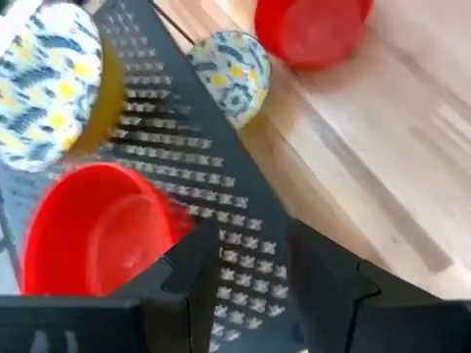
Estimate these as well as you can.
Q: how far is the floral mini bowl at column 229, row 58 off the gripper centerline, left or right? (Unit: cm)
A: Roughly 1.0 centimeters to the left for the floral mini bowl at column 229, row 58.
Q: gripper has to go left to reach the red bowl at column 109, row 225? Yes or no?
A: Yes.
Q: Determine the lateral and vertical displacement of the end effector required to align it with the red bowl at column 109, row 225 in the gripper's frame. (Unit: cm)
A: To line the gripper up with the red bowl at column 109, row 225 in its own frame, it should move 9.4 centimeters to the left and 5.0 centimeters down.
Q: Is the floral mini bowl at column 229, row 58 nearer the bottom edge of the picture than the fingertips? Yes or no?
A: No.
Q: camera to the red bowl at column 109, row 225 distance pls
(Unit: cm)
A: It's 22.2 centimeters away.
